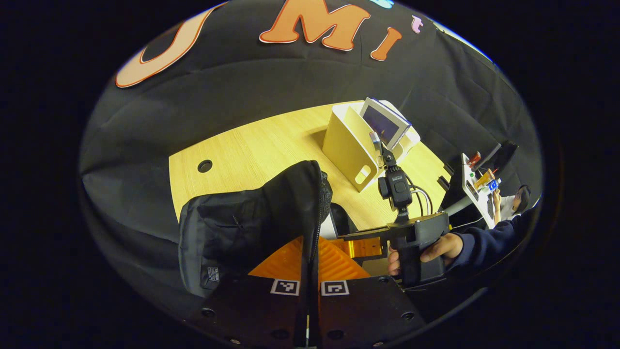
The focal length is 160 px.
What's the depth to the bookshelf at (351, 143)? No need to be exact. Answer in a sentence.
The camera is separated from the bookshelf at (351, 143) by 42 cm.
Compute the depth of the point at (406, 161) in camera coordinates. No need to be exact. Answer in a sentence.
The distance between the lens and the point at (406, 161) is 64 cm.
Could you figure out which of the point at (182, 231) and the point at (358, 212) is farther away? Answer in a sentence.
Seen from the camera, of the point at (182, 231) and the point at (358, 212) the further one is the point at (358, 212).
